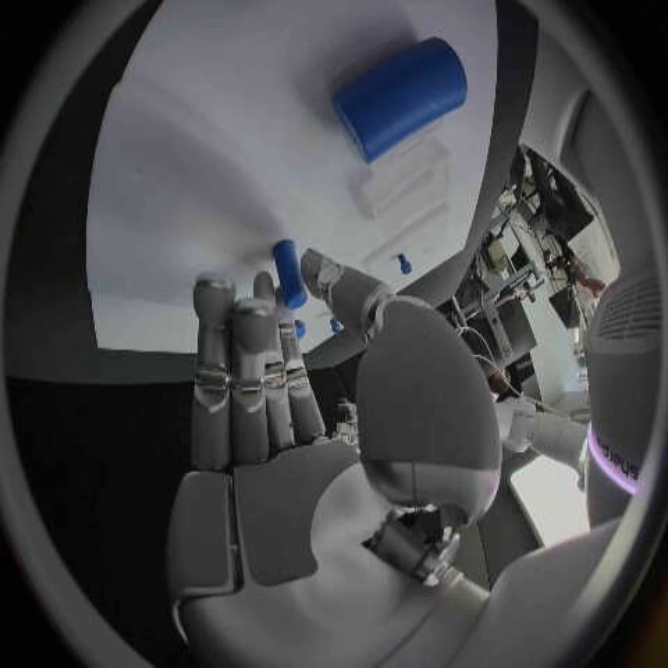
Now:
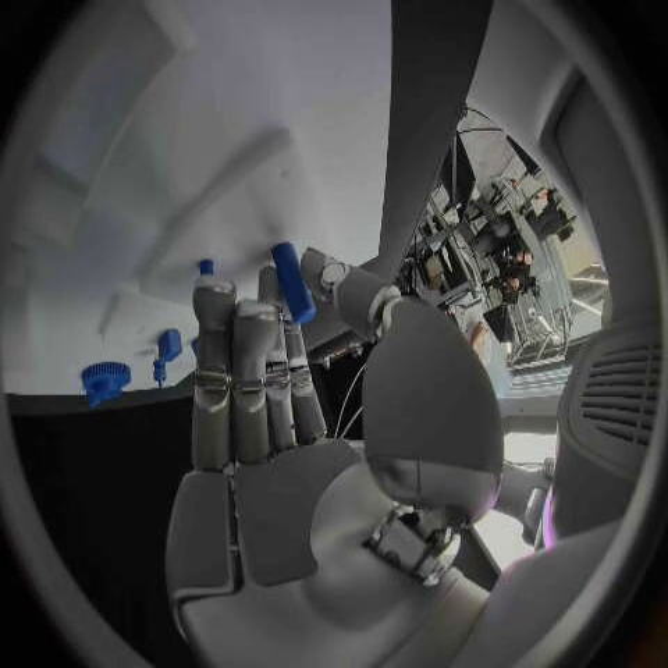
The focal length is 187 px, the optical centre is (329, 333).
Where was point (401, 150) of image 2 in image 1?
[481, 196]
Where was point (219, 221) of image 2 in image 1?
[414, 235]
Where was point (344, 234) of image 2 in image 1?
[451, 239]
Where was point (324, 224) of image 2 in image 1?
[445, 235]
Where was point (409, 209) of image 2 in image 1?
[483, 219]
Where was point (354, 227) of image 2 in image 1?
[456, 234]
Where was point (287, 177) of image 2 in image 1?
[441, 217]
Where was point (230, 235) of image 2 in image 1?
[414, 242]
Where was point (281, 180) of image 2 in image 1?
[439, 219]
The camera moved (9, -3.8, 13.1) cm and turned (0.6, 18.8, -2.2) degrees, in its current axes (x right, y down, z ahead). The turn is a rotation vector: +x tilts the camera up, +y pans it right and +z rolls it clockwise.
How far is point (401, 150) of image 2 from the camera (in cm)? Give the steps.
Same point in image 1: (481, 196)
Lens distortion: too large to triangulate
Estimated depth ≈ 9.4 cm
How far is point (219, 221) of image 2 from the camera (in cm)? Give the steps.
Same point in image 1: (414, 235)
Lens distortion: too large to triangulate
Estimated depth ≈ 8.0 cm
